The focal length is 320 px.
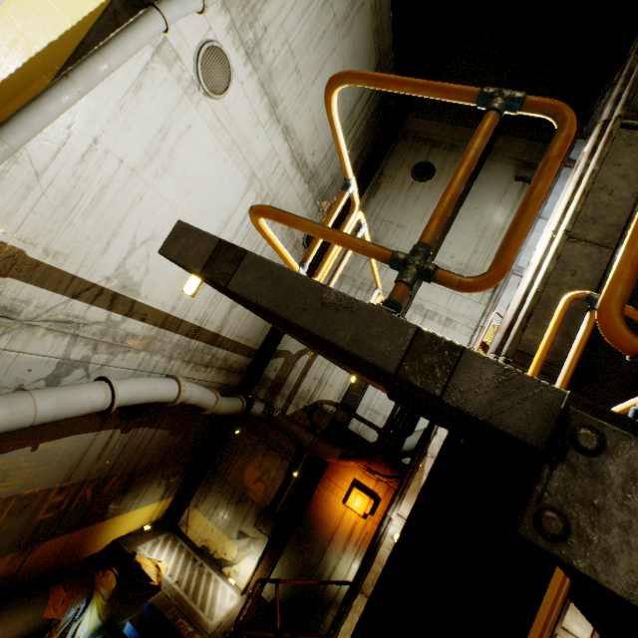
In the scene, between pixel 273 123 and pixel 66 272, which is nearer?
pixel 66 272

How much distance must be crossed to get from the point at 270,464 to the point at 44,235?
8.41 m

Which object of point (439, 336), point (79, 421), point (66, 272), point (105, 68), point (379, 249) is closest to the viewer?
point (439, 336)

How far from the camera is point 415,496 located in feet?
21.6

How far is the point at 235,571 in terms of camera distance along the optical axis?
9.55 meters

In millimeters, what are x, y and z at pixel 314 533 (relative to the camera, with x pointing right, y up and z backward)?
(-130, -6235, -9258)

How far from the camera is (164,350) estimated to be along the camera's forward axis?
291 inches

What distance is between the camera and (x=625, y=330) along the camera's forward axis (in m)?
1.20

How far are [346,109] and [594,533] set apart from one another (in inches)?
432

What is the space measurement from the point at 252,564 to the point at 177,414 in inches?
201

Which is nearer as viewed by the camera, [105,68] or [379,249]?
[379,249]

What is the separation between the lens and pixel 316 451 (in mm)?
9117

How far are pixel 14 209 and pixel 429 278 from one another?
5.31 metres

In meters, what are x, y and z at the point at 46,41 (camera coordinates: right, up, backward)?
(-3.19, 3.25, -3.73)

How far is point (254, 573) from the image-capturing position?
30.7 ft

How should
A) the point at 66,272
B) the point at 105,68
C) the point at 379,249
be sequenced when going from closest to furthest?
1. the point at 379,249
2. the point at 105,68
3. the point at 66,272

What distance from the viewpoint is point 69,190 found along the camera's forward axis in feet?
14.9

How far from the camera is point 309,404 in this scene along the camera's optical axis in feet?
33.9

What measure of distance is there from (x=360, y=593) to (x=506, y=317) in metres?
6.39

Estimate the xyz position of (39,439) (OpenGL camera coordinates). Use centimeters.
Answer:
(-500, -215, -571)

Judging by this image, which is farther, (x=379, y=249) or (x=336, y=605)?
(x=336, y=605)

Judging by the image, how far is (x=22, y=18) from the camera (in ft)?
11.5

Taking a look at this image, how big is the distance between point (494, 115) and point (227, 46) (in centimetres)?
605
